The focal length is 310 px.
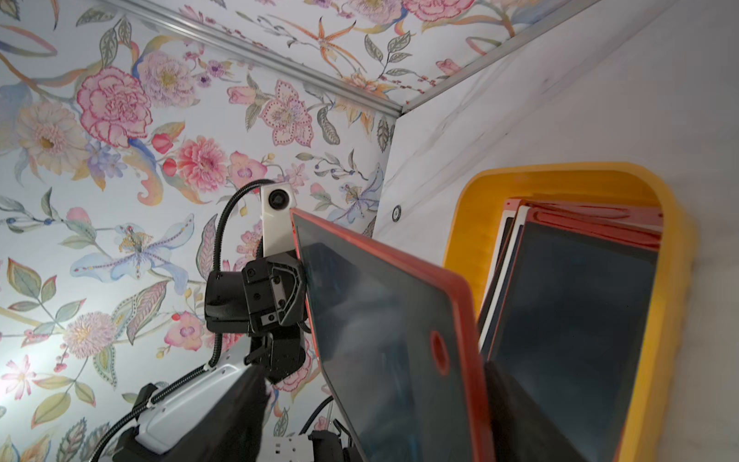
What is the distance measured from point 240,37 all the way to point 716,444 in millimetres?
971

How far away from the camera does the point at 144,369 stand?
2.510 ft

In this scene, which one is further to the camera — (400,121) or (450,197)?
(400,121)

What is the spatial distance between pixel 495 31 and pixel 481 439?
2.024 feet

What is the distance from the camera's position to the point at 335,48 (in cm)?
69.6

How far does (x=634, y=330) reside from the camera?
255 mm

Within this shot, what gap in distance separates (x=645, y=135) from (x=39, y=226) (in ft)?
3.471

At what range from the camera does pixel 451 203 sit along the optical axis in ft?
1.885

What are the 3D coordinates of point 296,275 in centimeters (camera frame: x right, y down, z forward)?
(-6.3, 3.5, 26.8)

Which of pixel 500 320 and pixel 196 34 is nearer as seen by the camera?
pixel 500 320

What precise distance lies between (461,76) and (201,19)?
24.36 inches

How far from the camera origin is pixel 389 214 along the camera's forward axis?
815 millimetres

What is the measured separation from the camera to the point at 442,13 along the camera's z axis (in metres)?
0.518

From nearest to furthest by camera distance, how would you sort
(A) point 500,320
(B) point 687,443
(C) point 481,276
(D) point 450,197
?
1. (B) point 687,443
2. (A) point 500,320
3. (C) point 481,276
4. (D) point 450,197

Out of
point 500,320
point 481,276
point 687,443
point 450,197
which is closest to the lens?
point 687,443

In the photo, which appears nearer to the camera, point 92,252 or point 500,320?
point 500,320

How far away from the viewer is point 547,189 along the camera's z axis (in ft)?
1.129

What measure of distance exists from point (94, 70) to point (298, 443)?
33.65 inches

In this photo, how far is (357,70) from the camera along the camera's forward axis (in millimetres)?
774

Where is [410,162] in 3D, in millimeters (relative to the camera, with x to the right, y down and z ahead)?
(103, -162, 762)

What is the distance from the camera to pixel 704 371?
0.242m

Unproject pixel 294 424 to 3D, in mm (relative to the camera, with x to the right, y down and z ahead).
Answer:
(-215, 514, 912)

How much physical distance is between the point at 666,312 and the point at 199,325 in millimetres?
884
